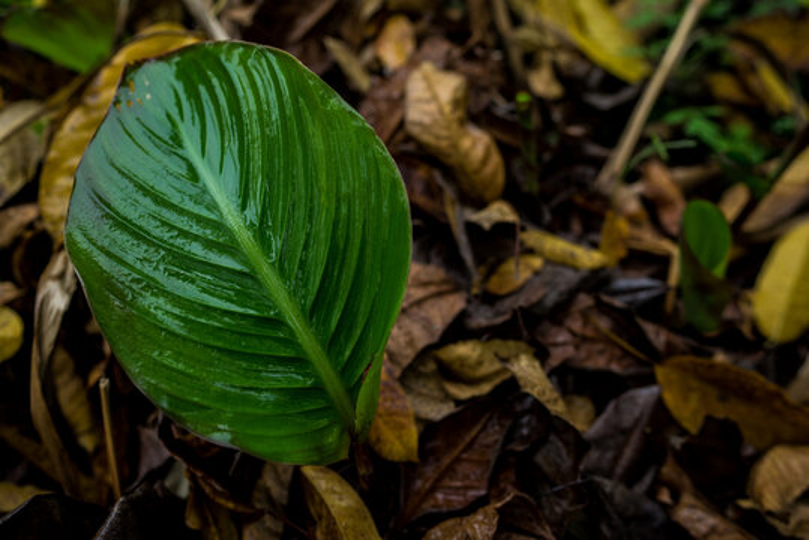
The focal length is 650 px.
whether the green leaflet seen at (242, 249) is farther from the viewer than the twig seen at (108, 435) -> Nope.
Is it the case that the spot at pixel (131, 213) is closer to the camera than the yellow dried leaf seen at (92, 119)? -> Yep.
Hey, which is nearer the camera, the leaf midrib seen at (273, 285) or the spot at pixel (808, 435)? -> The leaf midrib seen at (273, 285).
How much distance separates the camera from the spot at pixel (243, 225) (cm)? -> 25.2cm.
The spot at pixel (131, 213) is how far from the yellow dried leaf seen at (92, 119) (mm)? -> 164mm.
